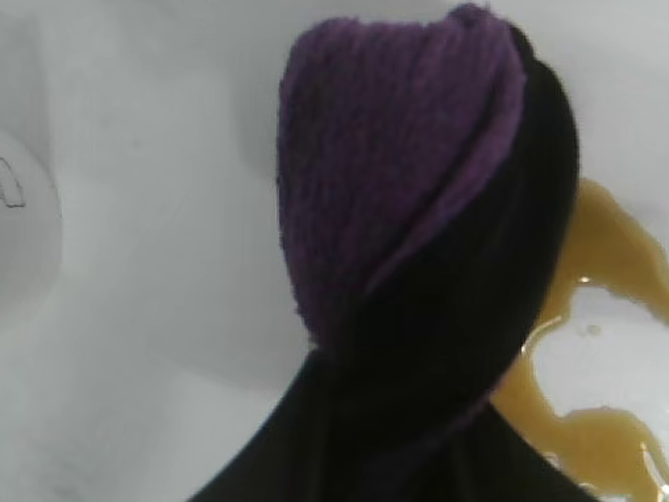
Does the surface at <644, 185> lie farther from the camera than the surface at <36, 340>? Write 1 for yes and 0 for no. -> 0
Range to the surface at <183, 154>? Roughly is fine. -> ~16 cm.
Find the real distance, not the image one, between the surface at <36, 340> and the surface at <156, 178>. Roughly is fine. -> ~5 cm.
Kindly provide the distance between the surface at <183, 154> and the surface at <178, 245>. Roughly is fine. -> ~2 cm.
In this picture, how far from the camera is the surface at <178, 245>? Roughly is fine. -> ~16 cm.
